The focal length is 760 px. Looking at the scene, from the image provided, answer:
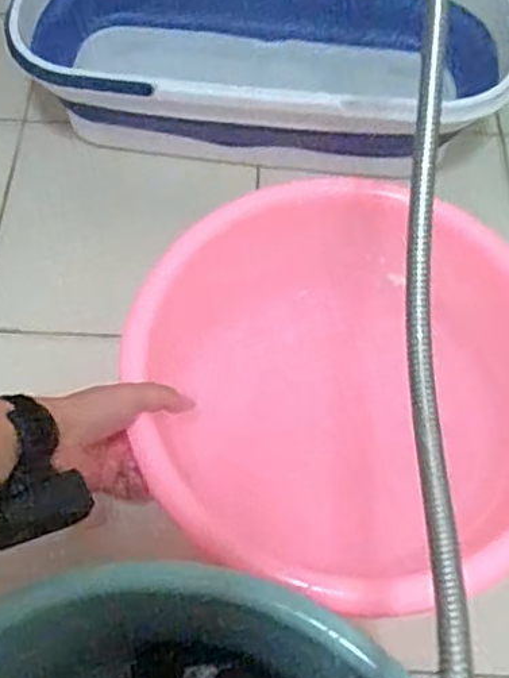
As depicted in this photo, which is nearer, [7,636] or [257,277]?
[7,636]

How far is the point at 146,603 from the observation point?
0.531 metres

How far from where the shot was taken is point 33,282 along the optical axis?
1.013m

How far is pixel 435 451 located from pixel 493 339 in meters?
0.280

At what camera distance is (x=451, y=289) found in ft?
2.180

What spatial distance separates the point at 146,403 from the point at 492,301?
30.0cm

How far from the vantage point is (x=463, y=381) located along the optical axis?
0.645 m

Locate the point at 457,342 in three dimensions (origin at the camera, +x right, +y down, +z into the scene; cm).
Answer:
(17.0, 0.1, 65.5)

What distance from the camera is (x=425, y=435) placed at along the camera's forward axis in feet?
1.300

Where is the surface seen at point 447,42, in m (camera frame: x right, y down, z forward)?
(0.199, -0.306, 0.771)

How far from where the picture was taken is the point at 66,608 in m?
0.525

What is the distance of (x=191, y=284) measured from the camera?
0.732 meters

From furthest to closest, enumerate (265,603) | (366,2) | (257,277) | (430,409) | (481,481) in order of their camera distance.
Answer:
1. (366,2)
2. (257,277)
3. (481,481)
4. (265,603)
5. (430,409)

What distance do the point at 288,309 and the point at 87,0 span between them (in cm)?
49.3

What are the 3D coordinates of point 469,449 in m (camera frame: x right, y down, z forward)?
(0.169, 0.086, 0.624)

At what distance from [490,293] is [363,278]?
124 millimetres

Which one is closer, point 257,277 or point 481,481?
point 481,481

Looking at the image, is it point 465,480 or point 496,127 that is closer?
point 465,480

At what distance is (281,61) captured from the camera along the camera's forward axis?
37.65 inches

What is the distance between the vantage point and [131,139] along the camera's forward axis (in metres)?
0.881

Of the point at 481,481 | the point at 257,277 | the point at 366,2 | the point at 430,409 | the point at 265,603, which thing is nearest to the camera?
the point at 430,409

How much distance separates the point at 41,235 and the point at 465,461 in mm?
623

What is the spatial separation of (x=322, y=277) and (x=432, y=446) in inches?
14.13
